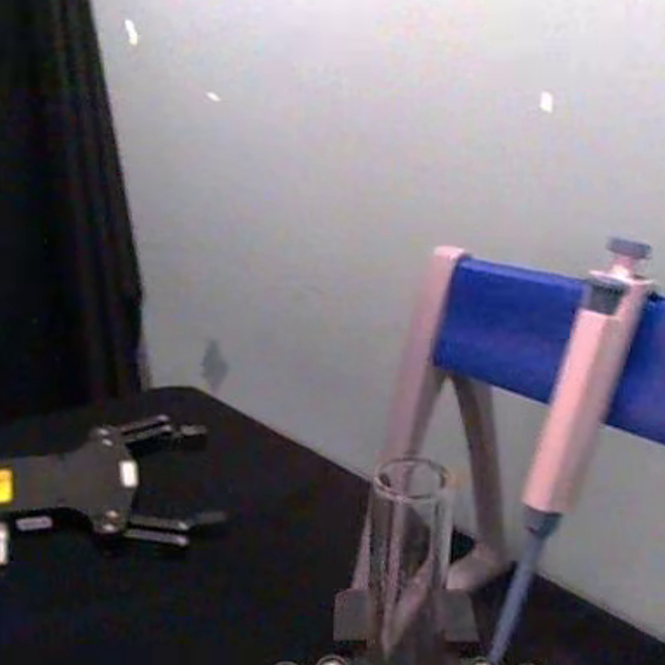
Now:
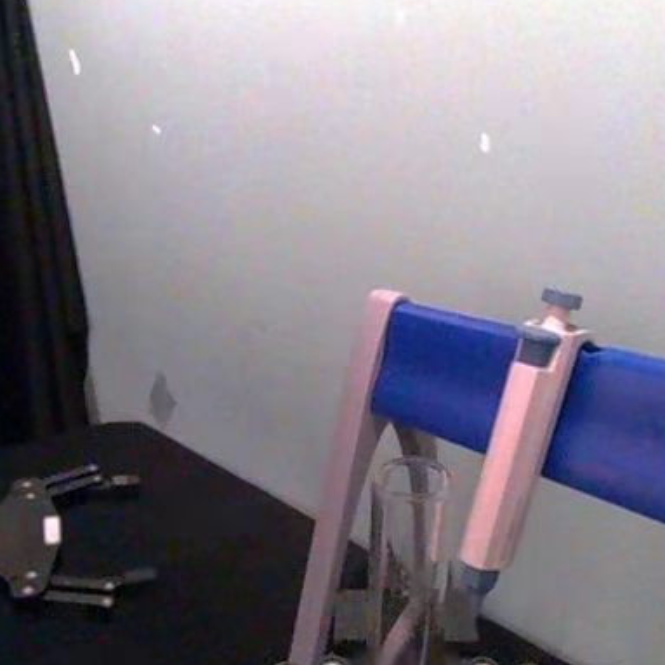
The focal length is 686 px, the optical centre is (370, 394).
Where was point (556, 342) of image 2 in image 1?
[624, 291]
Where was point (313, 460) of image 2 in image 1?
[365, 422]
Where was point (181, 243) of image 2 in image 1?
[236, 210]
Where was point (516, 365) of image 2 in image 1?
[583, 313]
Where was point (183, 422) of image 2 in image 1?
[235, 386]
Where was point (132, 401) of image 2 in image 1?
[185, 367]
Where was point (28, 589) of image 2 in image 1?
[109, 527]
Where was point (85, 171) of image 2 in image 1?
[141, 140]
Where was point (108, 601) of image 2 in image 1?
[182, 540]
